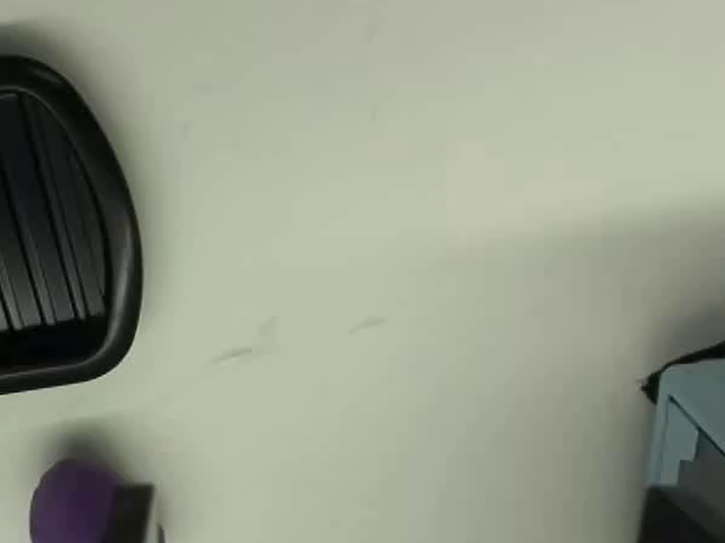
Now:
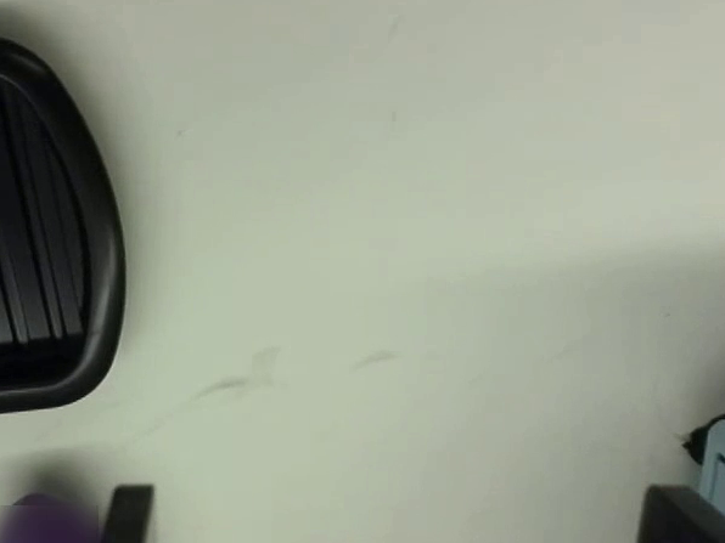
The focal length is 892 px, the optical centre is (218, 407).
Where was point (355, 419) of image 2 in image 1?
[352, 379]
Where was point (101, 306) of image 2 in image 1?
[121, 290]
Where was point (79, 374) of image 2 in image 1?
[104, 352]
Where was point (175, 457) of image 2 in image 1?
[191, 422]
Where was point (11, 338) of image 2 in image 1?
[40, 321]
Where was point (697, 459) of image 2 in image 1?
[652, 400]
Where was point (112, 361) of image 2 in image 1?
[133, 338]
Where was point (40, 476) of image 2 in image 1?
[72, 444]
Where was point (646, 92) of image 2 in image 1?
[599, 77]
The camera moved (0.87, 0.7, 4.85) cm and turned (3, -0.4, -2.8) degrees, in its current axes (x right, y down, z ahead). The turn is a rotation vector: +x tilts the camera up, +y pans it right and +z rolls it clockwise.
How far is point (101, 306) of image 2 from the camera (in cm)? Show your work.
Match in image 1: (121, 290)
Lens distortion: small
Corrected for the turn = (121, 290) rotated by (-3, 0.4, 2.8) degrees = (132, 333)
Shift in x = 132 - 101 = 31 px
Pixels from centre = 132 - 218 = -86 px
Depth = (focal length · move right - pixels from centre · move ahead) / shift = (892 · 0.87 - (-86) · 4.85) / 31 = (776.04 - (-417.1)) / 31 = 1193.14 / 31 = 38.5 cm
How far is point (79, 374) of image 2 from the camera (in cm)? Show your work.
Match in image 1: (104, 352)
Lens distortion: small
Corrected for the turn = (104, 352) rotated by (-3, 0.4, 2.8) degrees = (112, 393)
Shift in x = 112 - 79 = 33 px
Pixels from centre = 112 - 218 = -106 px
Depth = (focal length · move right - pixels from centre · move ahead) / shift = (892 · 0.87 - (-106) · 4.85) / 33 = (776.04 - (-514.1)) / 33 = 1290.14 / 33 = 39.1 cm
